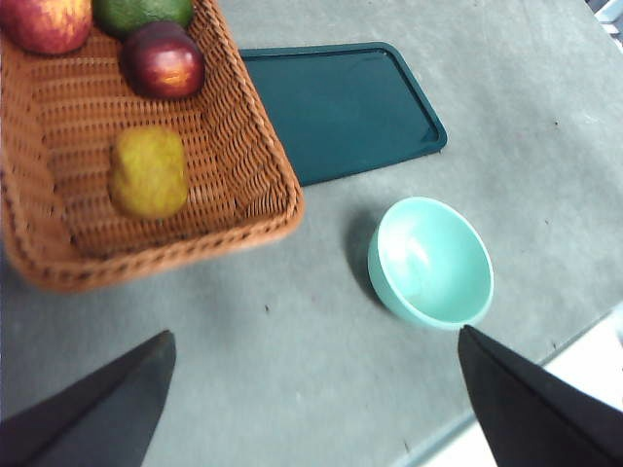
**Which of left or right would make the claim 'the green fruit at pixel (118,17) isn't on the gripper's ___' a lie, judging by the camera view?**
Left

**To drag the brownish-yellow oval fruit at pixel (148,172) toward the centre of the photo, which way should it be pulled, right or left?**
Right

